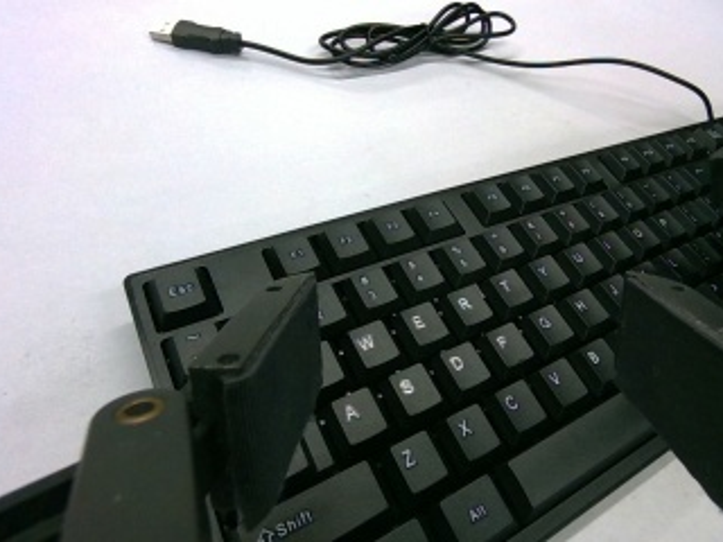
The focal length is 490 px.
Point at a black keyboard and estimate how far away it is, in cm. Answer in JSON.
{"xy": [475, 434], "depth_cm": 14.6}
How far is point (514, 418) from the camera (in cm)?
15.2
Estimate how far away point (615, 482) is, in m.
0.152
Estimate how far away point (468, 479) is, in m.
0.143
